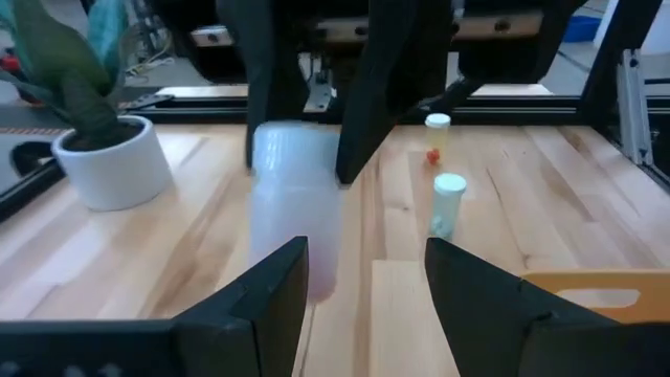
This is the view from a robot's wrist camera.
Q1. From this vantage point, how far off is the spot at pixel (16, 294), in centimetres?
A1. Along the camera's viewing axis, the spot at pixel (16, 294) is 28.7 cm out.

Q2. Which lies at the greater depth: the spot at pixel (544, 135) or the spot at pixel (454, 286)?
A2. Comparing how far the spot at pixel (544, 135) and the spot at pixel (454, 286) are from the camera, the farther is the spot at pixel (544, 135).

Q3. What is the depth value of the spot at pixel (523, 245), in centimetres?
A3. Measured from the camera, the spot at pixel (523, 245) is 30.8 cm away.

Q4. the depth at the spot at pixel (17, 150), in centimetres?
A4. The camera is separated from the spot at pixel (17, 150) by 43.4 cm.

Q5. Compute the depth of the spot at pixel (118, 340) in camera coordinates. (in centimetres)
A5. Seen from the camera, the spot at pixel (118, 340) lies at a depth of 3.5 cm.

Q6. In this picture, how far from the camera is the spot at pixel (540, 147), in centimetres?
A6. Along the camera's viewing axis, the spot at pixel (540, 147) is 44.8 cm out.

